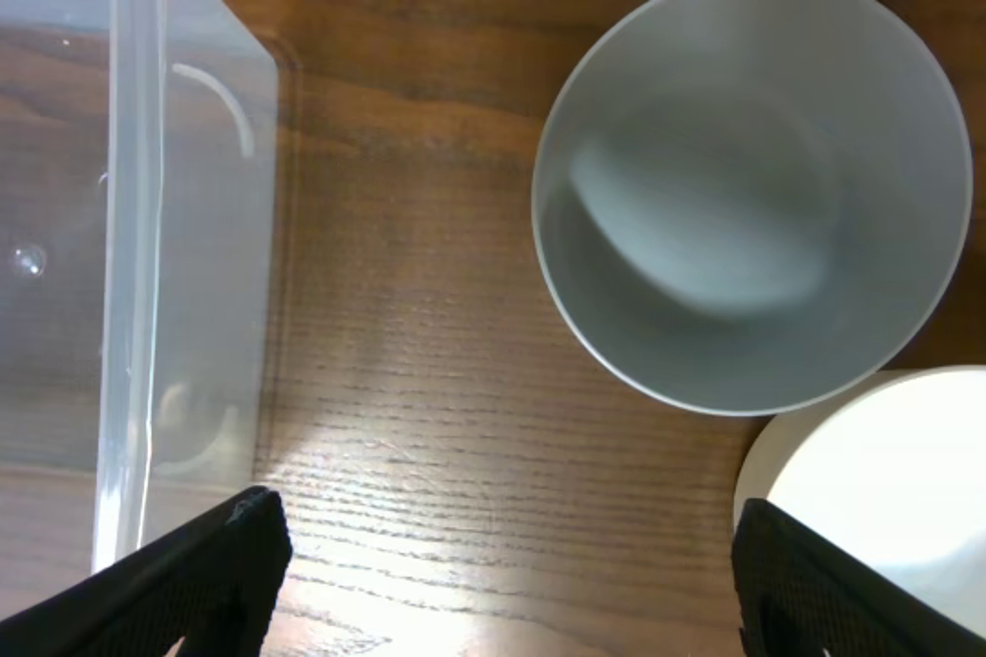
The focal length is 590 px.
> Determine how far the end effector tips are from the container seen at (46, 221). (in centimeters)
21.2 centimeters
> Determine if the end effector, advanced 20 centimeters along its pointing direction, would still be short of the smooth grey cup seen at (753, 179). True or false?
false
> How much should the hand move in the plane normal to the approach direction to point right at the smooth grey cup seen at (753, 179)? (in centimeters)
8.6 centimeters to the right, then 3.2 centimeters up
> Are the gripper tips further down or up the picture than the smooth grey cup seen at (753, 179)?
down
